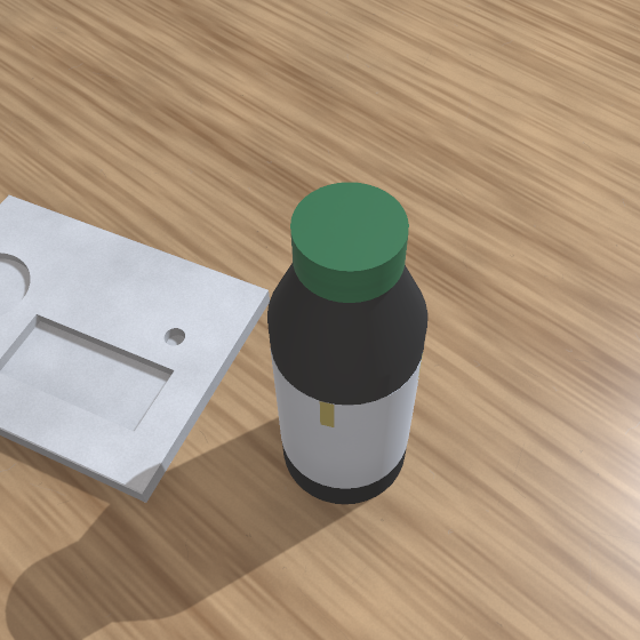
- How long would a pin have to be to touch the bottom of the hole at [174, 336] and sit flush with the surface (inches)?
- 0.2 in
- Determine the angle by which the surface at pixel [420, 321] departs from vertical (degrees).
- 23 degrees
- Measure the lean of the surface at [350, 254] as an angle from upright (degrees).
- 90 degrees
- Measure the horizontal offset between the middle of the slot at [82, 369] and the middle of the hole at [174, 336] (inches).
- 1.5 in
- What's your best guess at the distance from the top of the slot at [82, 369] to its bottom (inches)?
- 0.2 in
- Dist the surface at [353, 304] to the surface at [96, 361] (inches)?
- 6.2 in
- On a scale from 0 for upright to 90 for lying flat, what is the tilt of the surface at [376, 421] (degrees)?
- 0 degrees
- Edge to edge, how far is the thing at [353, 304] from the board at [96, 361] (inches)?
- 1.3 in
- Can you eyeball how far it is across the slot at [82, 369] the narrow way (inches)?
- 1.2 in
